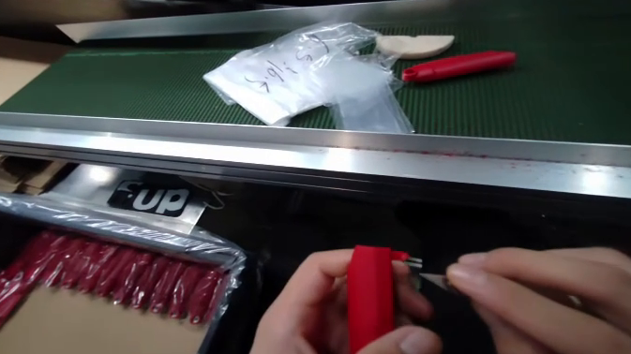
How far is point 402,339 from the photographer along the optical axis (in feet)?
0.417

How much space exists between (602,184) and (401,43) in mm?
299

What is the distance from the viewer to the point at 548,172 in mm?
275

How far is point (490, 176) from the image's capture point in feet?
0.913

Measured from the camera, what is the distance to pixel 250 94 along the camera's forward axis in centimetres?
38.1

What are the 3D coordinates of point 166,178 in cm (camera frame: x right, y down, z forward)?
(-31.8, 0.4, 62.2)

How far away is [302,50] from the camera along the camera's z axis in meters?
0.399

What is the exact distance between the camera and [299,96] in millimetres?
366

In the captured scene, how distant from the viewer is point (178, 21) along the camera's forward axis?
556 mm

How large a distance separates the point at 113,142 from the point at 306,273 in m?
0.395

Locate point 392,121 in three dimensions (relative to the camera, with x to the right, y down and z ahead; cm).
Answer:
(8.6, -8.4, 33.7)

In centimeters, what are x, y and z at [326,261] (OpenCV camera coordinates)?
(0.5, 5.5, 15.6)

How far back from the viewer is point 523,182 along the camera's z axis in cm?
27.2

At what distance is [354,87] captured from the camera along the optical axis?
36.6 centimetres

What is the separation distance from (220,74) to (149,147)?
0.171m
